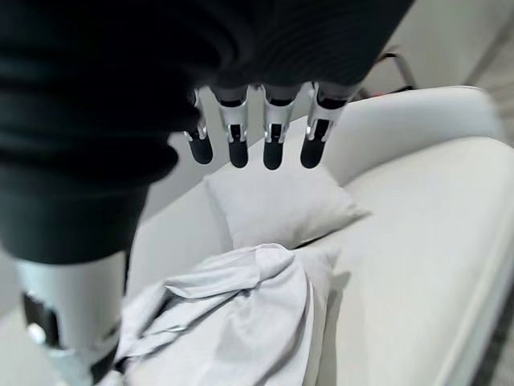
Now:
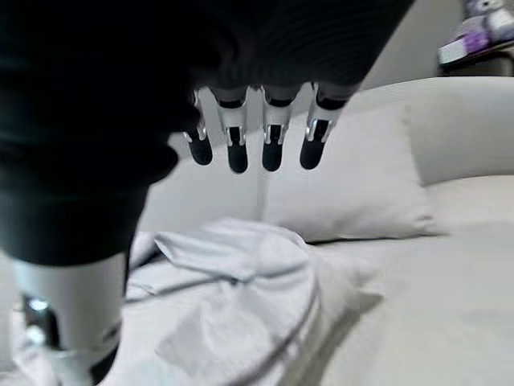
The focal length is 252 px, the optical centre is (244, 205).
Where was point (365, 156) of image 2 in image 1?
[297, 177]
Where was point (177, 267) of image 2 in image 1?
[194, 301]
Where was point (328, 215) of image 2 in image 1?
[288, 226]
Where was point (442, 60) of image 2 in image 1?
hidden
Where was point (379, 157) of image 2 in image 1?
[306, 175]
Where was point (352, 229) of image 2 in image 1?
[308, 231]
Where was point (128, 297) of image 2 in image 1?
[154, 346]
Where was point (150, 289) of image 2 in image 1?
[177, 328]
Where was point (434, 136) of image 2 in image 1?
[334, 153]
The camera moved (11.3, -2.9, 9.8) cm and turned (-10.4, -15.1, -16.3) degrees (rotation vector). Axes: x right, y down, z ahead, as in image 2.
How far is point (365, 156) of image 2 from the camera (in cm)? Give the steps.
In image 1: (297, 177)
Lens distortion: small
With the camera's turn undone = (297, 177) rotated by (10.4, 15.1, 16.3) degrees = (389, 153)
Parallax in x = 389 − 365 = 24 px
Pixels from centre = 389 − 244 = 145 px
Depth = (focal length × move right − pixels from centre × move ahead) / parallax = (252 × 11.3 − 145 × 9.8) / 24 = (2847.6 − 1421) / 24 = 1426.6 / 24 = 59.4 cm
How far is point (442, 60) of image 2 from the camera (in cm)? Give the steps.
In image 1: hidden, so can't triangulate
Depth ≈ 86.9 cm
